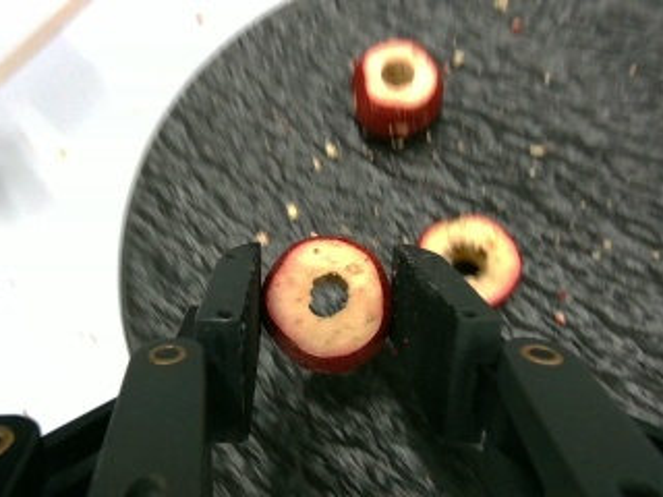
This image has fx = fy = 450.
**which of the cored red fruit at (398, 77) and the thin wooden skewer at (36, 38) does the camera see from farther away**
The thin wooden skewer

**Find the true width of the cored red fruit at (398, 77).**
28 mm

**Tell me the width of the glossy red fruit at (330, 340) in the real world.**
23 mm

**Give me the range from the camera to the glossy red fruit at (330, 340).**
80 mm

